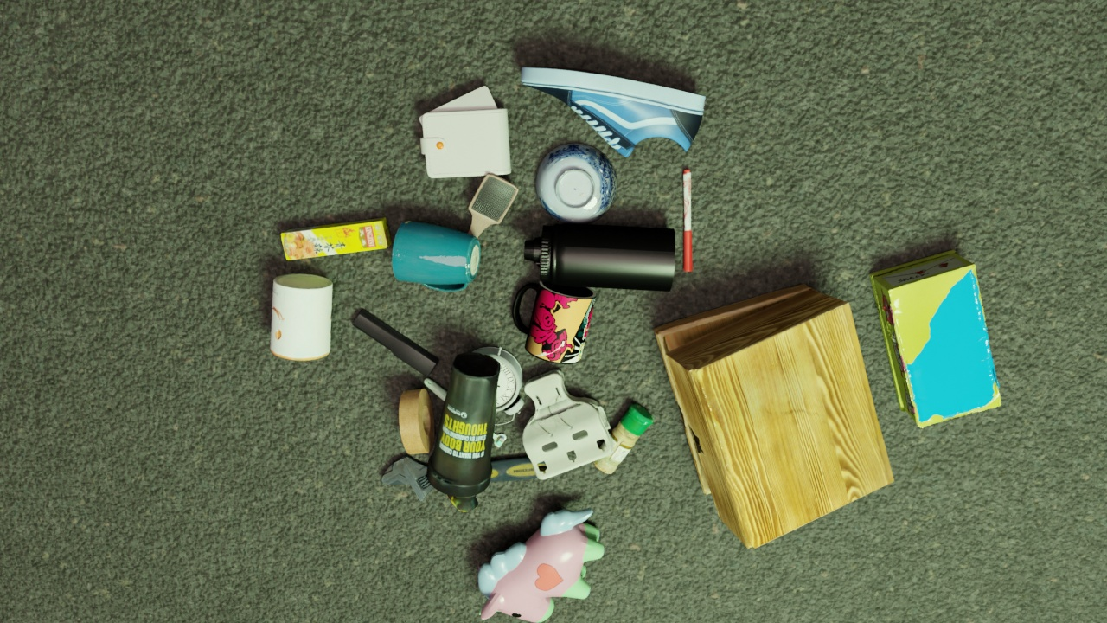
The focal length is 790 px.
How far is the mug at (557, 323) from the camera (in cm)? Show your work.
Edge pixels: (511, 314), (592, 314)
Physical size across the view ≈ 11.5 cm
Size in pixels = 592 − 511 = 81 px
Distance = focal length × physical size / size in pixels = 790 × 11.5 / 81 = 112.2 cm
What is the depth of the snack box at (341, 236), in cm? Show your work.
Edge pixels: (282, 247), (387, 233)
Physical size across the view ≈ 15.1 cm
Size in pixels = √((387 − 282)² + (247 − 233)²) = 106 px
Distance = focal length × physical size / size in pixels = 790 × 15.1 / 106 = 112.5 cm
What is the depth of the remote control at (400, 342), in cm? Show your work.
Edge pixels: (354, 315), (433, 368)
Physical size across the view ≈ 14.1 cm
Size in pixels = √((433 − 354)² + (368 − 315)²) = 95 px
Distance = focal length × physical size / size in pixels = 790 × 14.1 / 95 = 117.3 cm
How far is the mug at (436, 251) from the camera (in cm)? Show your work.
Edge pixels: (391, 256), (480, 256)
Physical size across the view ≈ 12.3 cm
Size in pixels = 480 − 391 = 89 px
Distance = focal length × physical size / size in pixels = 790 × 12.3 / 89 = 109.2 cm
